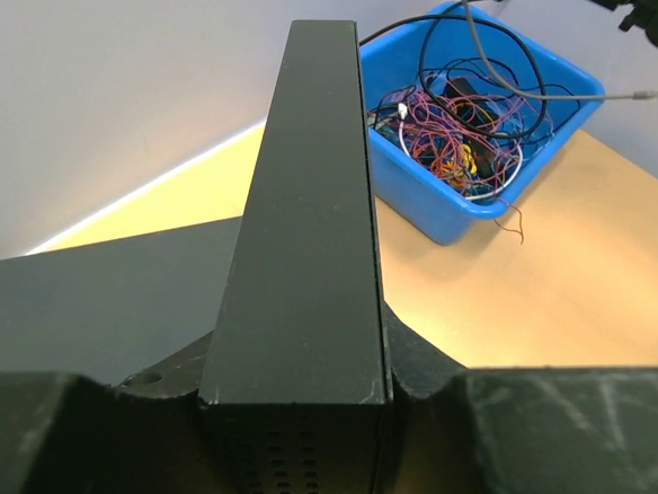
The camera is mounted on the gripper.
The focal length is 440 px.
Next: the surface at x=622, y=271 or the black box at pixel x=312, y=181, which is closer to the camera?
black box at pixel x=312, y=181
Please estimate how far the black box at pixel x=312, y=181 lies from the surface at x=74, y=115. Report lengths in mm.
467
What's the distance from my viewpoint to the surface at x=129, y=227, in mm?
580
